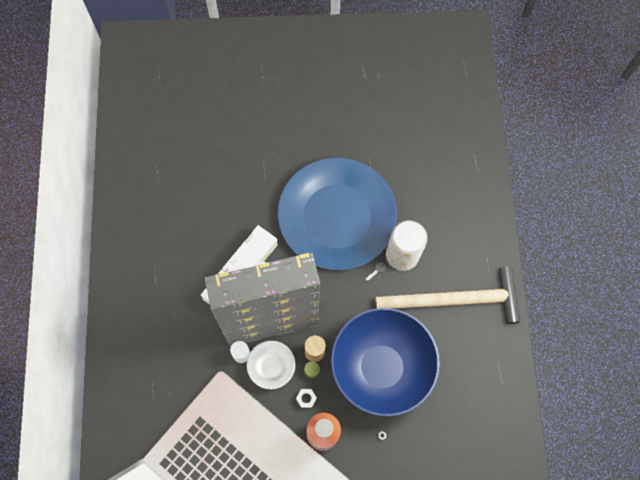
**Question:** Taking depth into account, what's the distance between the can at (406, 245) and the bowl at (385, 361) (m)?
**Answer:** 0.23 meters.

**Question:** Please give distance of the box at (265, 299) from the point at (381, 373). Measure in m.
**Answer:** 0.36 meters.

**Question:** What's the camera depth reading for the point at (381, 373) (m)?
**Answer:** 1.50 meters.

**Question:** Give me the depth of the box at (265, 299). Measure in m.
**Answer:** 1.24 meters.

**Question:** From this vantage point, how far off is the can at (406, 245) (m)?
**Answer:** 1.45 meters.

